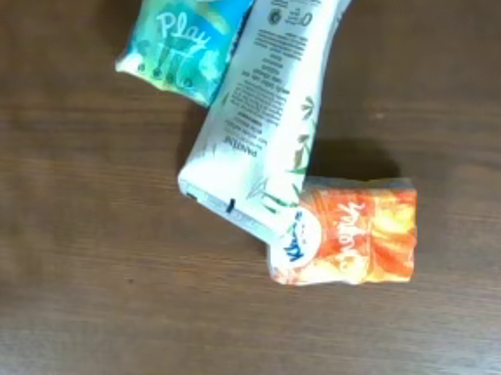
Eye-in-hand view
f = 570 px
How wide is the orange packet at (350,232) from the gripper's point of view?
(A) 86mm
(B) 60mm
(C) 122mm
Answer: B
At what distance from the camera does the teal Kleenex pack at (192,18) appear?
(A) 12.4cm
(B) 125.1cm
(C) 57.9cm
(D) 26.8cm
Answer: D
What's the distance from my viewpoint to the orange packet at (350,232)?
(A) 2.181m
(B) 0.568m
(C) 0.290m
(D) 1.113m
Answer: C
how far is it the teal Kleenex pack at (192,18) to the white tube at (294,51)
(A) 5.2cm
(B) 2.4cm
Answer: A
